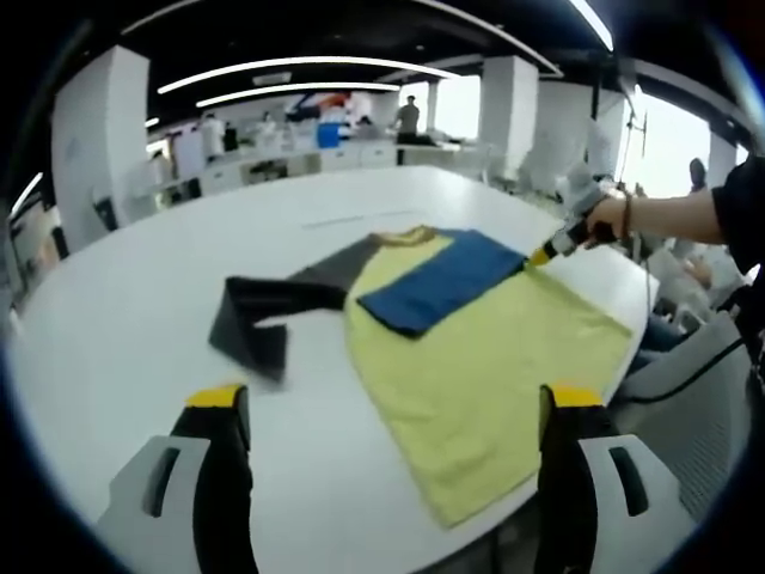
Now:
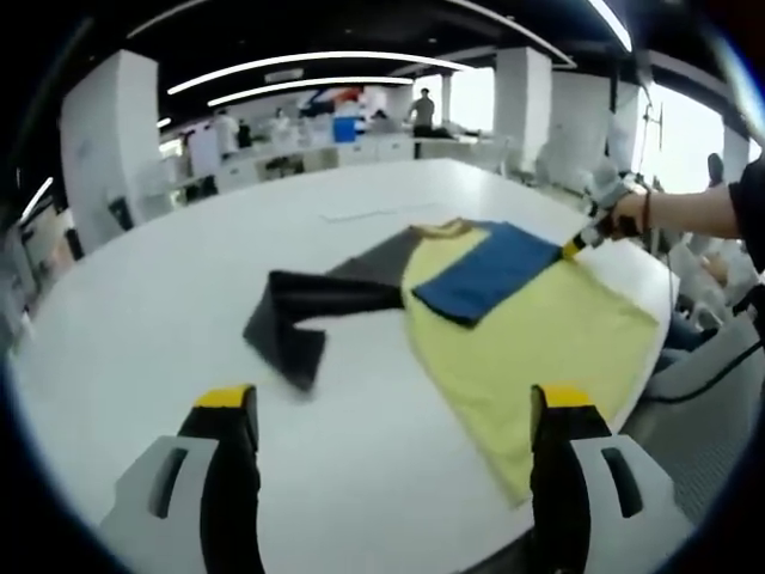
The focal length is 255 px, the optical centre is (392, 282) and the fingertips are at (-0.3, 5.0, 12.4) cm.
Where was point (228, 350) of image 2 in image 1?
[194, 354]
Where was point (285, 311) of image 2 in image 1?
[247, 312]
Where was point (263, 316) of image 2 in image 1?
[227, 318]
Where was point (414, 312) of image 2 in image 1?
[355, 323]
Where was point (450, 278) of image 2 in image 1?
[401, 287]
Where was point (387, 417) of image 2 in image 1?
[328, 424]
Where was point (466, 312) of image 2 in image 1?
[411, 323]
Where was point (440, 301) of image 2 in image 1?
[385, 312]
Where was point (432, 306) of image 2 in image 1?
[376, 317]
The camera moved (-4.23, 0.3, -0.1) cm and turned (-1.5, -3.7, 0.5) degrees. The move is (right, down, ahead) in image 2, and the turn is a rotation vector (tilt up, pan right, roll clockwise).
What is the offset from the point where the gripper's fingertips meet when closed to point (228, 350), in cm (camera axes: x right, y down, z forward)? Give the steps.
Match in image 1: (194, 354)
Lens distortion: too large to triangulate
Depth: about 24.3 cm
Right of the camera: about -18.9 cm
Down from the camera: about 7.9 cm
From the fingertips = (right, down, depth) - fingertips = (-18.9, 7.9, 24.3) - (-0.3, 5.0, 12.4) = (-18.6, 2.9, 11.9) cm
Would closing now pinch that exact spot? no
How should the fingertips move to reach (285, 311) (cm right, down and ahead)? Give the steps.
Match in image 1: (247, 312)
Lens distortion: too large to triangulate
Depth: about 28.4 cm
Right of the camera: about -12.8 cm
Down from the camera: about 3.4 cm
From the fingertips = (right, down, depth) - fingertips = (-12.8, 3.4, 28.4) - (-0.3, 5.0, 12.4) = (-12.5, -1.6, 16.0) cm
Would closing now pinch that exact spot? no
